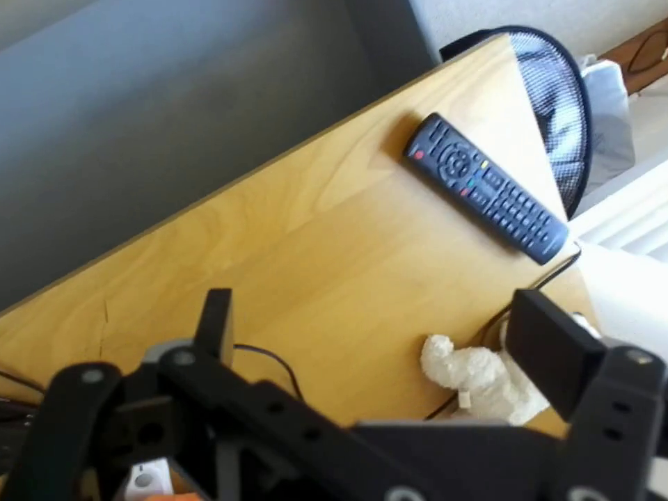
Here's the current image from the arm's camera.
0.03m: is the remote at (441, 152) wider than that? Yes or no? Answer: Yes.
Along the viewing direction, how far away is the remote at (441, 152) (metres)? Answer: 0.474m.
